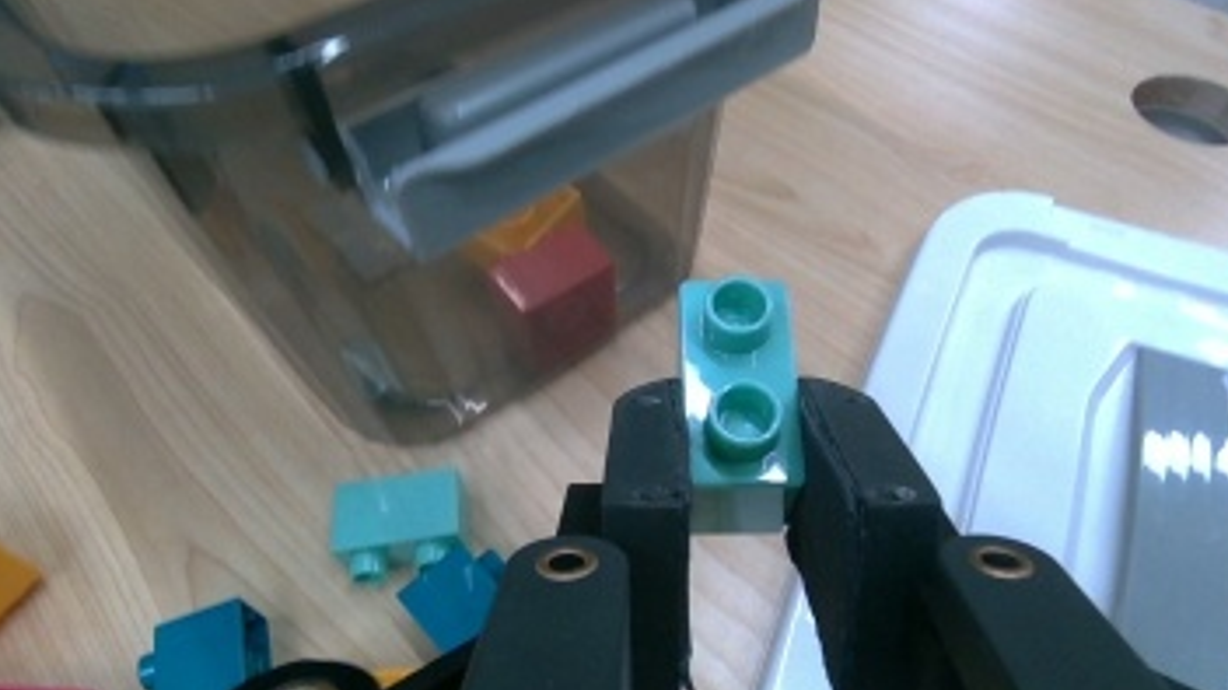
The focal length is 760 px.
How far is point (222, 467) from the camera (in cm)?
21.6
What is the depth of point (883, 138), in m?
0.302
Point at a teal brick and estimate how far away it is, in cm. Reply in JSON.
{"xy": [397, 513], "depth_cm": 19.2}
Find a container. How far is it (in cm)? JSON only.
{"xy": [474, 99], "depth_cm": 12.7}
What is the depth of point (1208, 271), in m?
0.248
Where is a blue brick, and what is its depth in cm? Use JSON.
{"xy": [736, 366], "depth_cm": 10.6}
